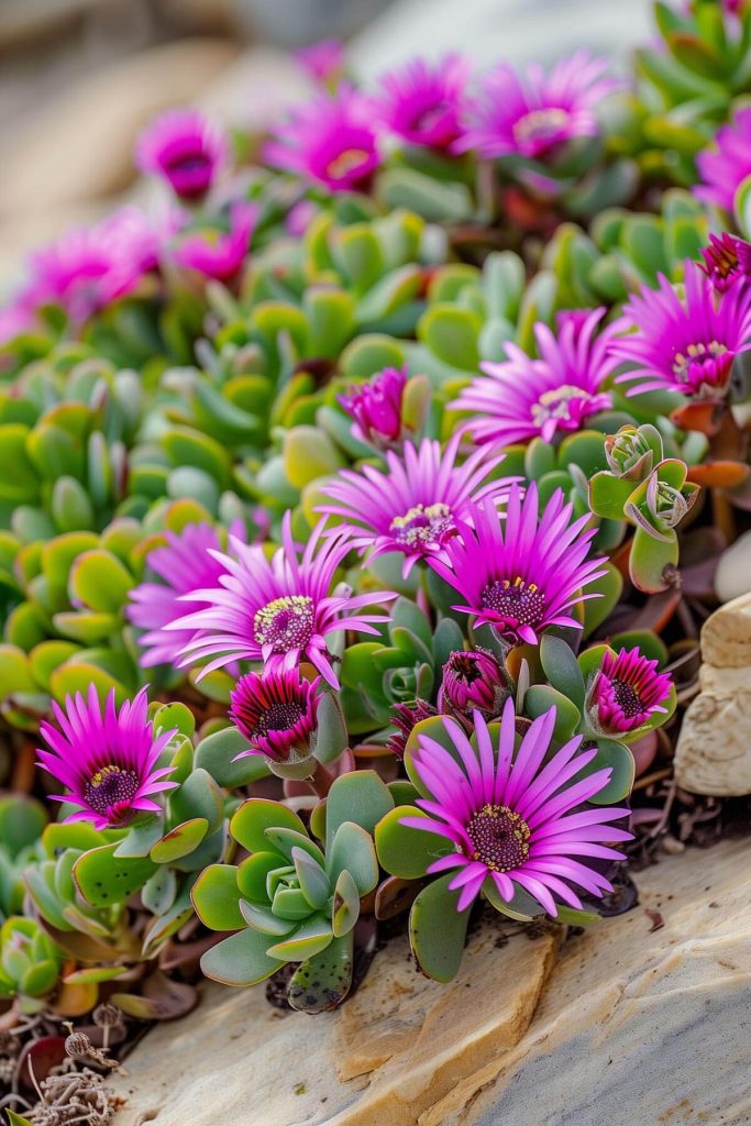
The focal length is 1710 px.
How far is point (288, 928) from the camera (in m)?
0.32
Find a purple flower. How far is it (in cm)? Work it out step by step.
Pixel: (278, 607)
Opposite edges: (166, 627), (393, 594)
Size in the image = sqrt((393 - 166)^2 + (627 - 594)^2) = 229 px
Actual size ≈ 4.5 cm
Distance = focal length * actual size / size in the image = 1710 * 4.5 / 229 = 33.6 cm
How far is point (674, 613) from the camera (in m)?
0.37
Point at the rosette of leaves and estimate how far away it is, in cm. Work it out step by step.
Pixel: (294, 892)
Opposite edges: (249, 984), (364, 770)
Size in the image = sqrt((364 - 249)^2 + (984 - 770)^2) = 243 px
Actual size ≈ 4.6 cm
Distance = focal length * actual size / size in the image = 1710 * 4.6 / 243 = 32.4 cm
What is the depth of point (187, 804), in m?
0.34
